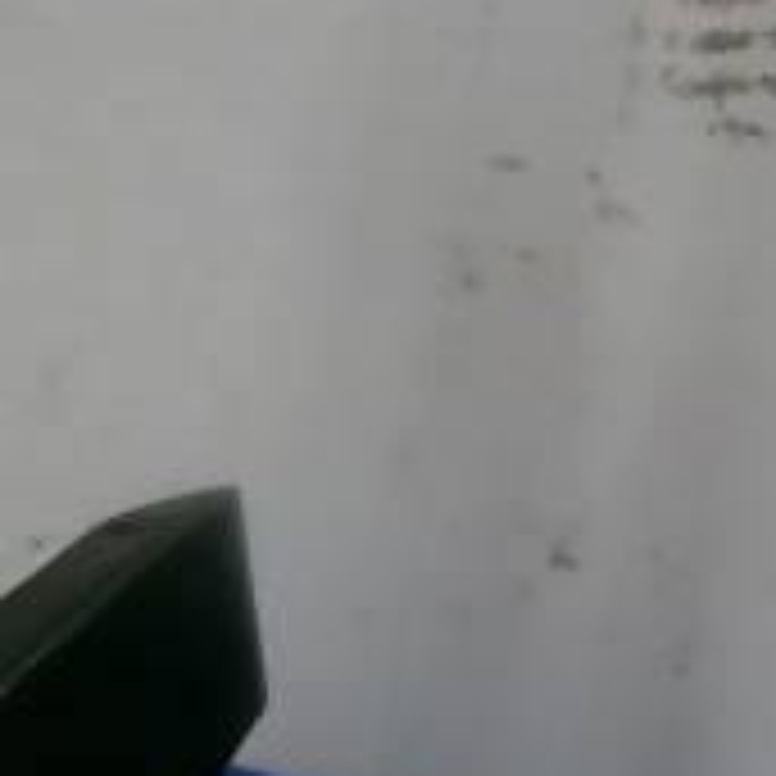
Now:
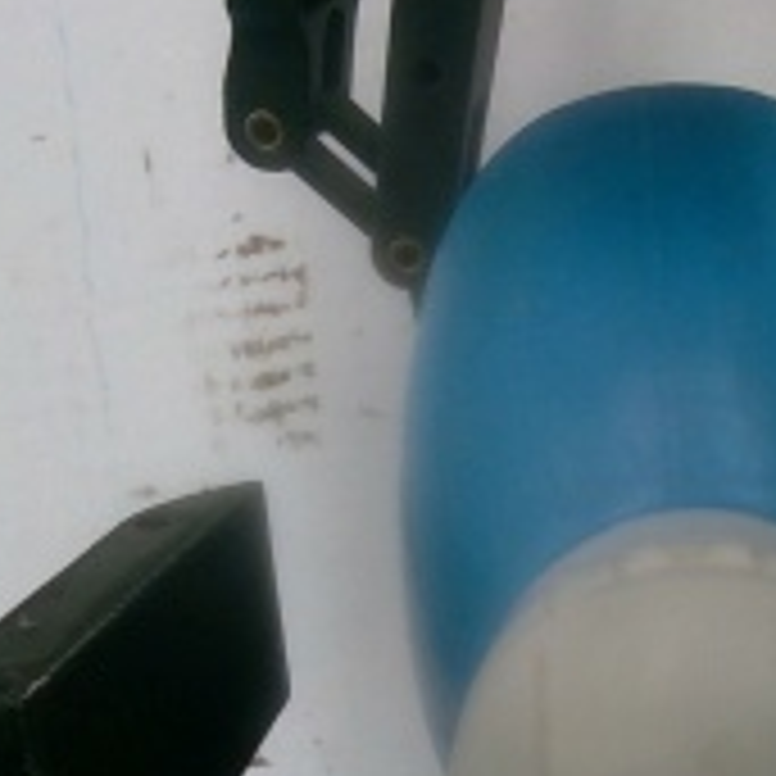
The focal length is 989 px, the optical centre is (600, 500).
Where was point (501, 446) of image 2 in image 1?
moved
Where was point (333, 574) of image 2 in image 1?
[741, 325]
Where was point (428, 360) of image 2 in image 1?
moved
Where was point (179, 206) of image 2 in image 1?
out of view
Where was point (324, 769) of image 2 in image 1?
[659, 591]
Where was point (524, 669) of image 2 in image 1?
moved
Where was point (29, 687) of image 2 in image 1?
on the gripper
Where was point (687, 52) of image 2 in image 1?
out of view
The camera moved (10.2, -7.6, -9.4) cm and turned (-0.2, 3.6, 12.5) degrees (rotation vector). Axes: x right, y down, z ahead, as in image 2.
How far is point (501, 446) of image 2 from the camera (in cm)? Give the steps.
Same point in image 1: it moved, so can't triangulate
Depth: about 8.1 cm
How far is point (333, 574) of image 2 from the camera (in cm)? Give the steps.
Same point in image 1: (741, 325)
Lens distortion: small
Corrected for the turn = (741, 325) rotated by (0.2, -3.6, -12.5) degrees = (637, 303)
Disparity in x = 637 - 333 = 304 px
Pixels from centre = 637 - 600 = 37 px
Depth = (focal length * move right - pixels from centre * move ahead) / disparity = (989 * 10.2 - 37 * (-9.4)) / 304 = (10087.8 - (-347.8)) / 304 = 10435.6 / 304 = 34.3 cm
